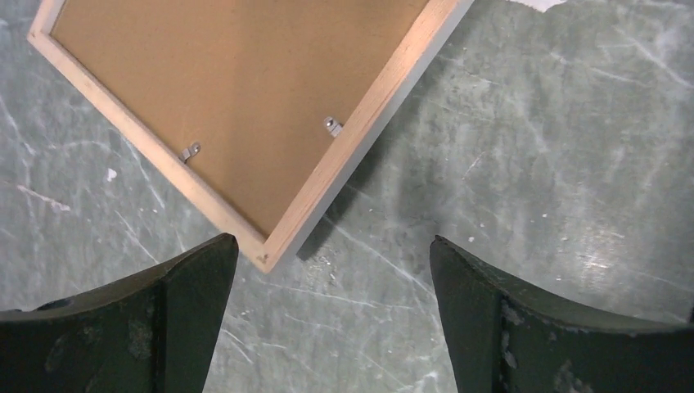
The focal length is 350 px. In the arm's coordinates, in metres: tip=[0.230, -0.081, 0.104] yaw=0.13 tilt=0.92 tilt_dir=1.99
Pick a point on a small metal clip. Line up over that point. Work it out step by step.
Small metal clip: pixel (333, 126)
Where the gripper would land: (388, 222)
Gap right in the image: about -0.032 m
Gap up in the image: about 0.063 m
Image right, in the arm's axes = (cos(yaw), sin(yaw)) = (cos(0.13), sin(0.13)) = (0.992, 0.130)
Image up, in the arm's axes = (-sin(yaw), cos(yaw)) = (-0.130, 0.992)
Move = gap right * image right + gap up * image up = -0.032 * (0.992, 0.130) + 0.063 * (-0.130, 0.992) = (-0.040, 0.058) m
New position = tip + move = (0.230, -0.081) + (-0.040, 0.058) = (0.190, -0.023) m
Length of the move = sqrt((-0.040)^2 + 0.058^2) = 0.070 m
Lined up to begin with (within 0.02 m)? 0.070 >= 0.02, so no
